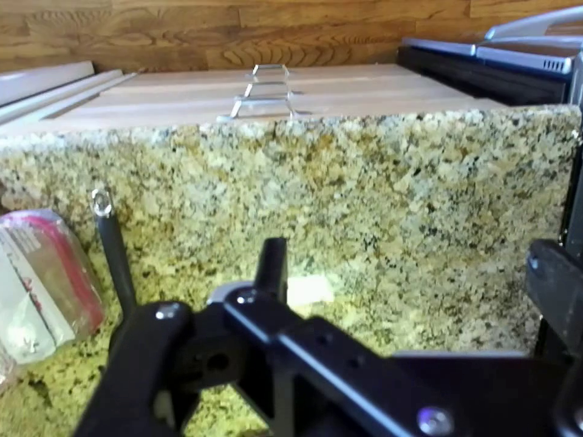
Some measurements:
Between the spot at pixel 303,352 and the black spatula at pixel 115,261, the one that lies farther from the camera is the black spatula at pixel 115,261.
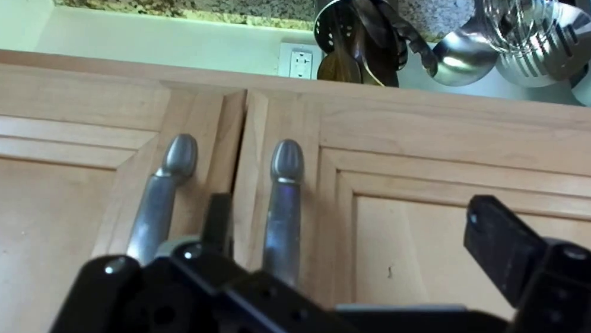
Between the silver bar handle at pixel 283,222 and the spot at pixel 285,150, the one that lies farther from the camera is the spot at pixel 285,150.
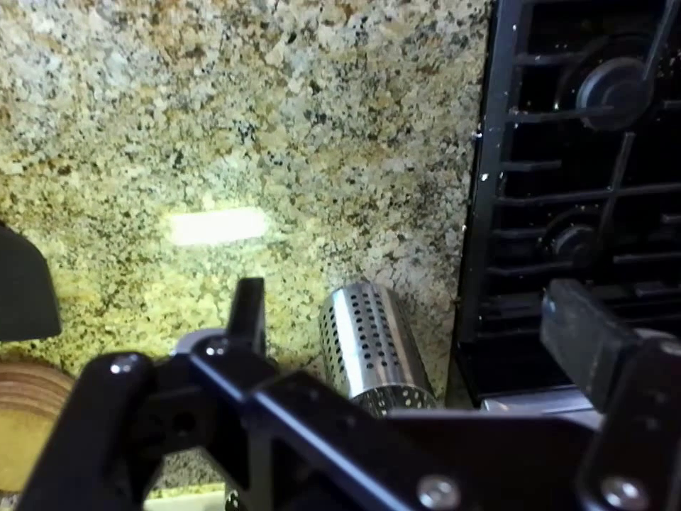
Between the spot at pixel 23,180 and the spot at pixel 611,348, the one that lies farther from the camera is the spot at pixel 23,180.
